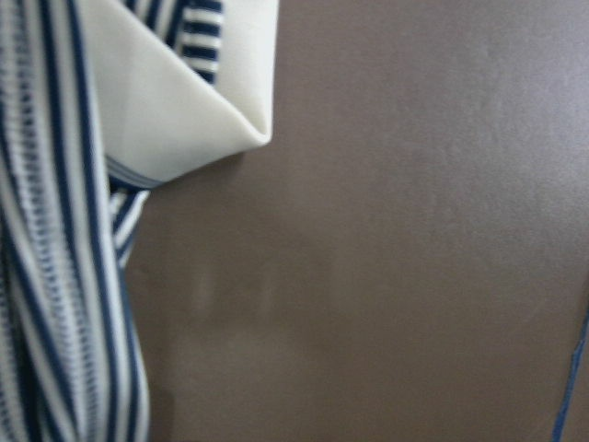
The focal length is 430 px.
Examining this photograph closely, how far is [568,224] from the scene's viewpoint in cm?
23.4

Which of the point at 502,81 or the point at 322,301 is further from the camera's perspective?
the point at 502,81

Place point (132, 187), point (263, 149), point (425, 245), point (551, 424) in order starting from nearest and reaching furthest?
point (132, 187), point (263, 149), point (425, 245), point (551, 424)

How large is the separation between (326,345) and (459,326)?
75 millimetres

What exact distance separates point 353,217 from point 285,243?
31mm

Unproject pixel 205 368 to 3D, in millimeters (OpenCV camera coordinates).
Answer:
(-32, 53, 152)

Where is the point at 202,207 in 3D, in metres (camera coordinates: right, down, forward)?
(-0.032, -0.004, 0.143)

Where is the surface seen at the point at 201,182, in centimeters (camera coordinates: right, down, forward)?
(-3.2, -1.2, 14.2)

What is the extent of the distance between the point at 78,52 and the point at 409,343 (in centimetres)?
16.9

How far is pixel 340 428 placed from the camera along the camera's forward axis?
0.603 feet

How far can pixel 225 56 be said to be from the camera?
0.423ft

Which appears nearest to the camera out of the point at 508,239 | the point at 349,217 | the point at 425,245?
the point at 349,217

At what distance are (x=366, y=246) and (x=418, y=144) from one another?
0.159ft

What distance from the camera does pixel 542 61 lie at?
0.205 metres

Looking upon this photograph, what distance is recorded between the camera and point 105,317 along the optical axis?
0.118 metres

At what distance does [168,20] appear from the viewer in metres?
0.123

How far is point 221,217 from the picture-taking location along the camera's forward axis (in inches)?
5.77

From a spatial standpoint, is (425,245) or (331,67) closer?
(331,67)

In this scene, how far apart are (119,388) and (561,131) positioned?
232mm

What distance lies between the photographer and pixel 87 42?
0.372 feet

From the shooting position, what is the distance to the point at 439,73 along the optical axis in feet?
0.586

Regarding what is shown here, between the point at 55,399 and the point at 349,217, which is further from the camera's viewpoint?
the point at 349,217

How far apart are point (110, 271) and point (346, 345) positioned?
4.00 inches
